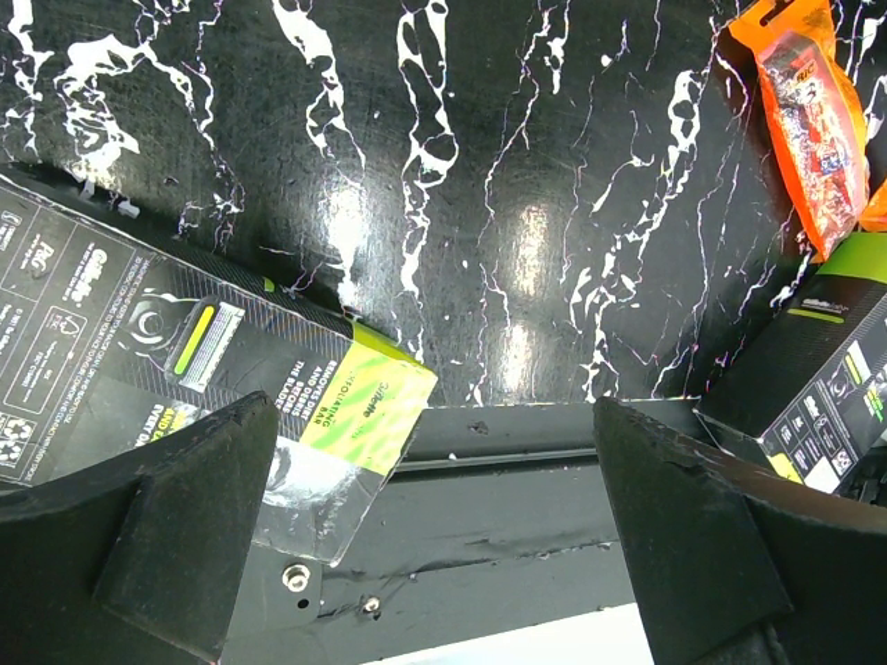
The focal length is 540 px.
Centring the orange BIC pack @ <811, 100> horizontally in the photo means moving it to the left.
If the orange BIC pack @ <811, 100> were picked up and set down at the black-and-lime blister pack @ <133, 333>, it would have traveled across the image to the left.
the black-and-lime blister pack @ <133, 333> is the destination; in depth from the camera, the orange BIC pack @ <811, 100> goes closer
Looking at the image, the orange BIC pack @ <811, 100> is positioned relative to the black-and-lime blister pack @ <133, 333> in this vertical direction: up.
